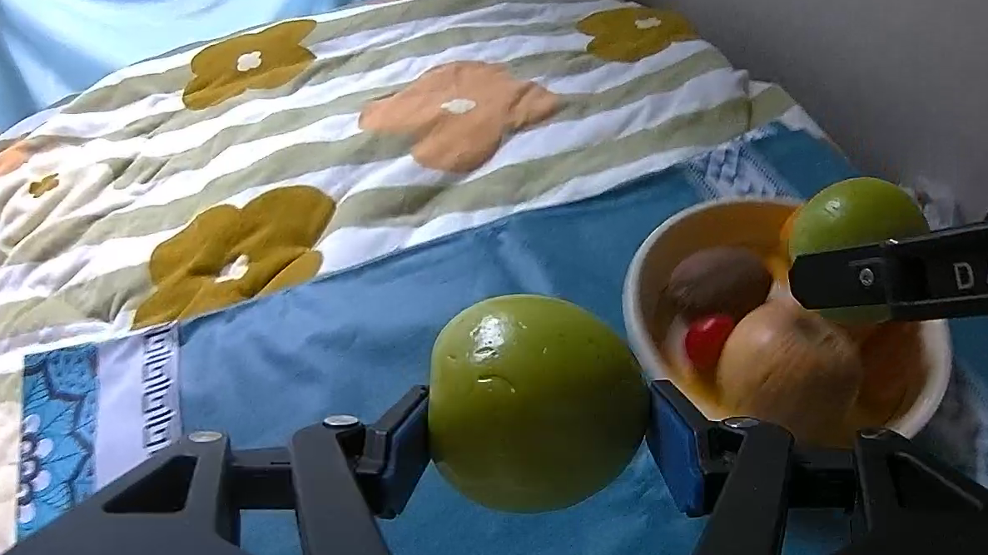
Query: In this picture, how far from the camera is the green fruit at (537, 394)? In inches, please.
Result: 4.9in.
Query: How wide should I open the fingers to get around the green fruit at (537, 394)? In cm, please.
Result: 4.9cm.
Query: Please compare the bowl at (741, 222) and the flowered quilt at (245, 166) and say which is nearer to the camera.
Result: The bowl.
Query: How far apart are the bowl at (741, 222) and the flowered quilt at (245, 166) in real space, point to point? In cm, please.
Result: 70.6cm.
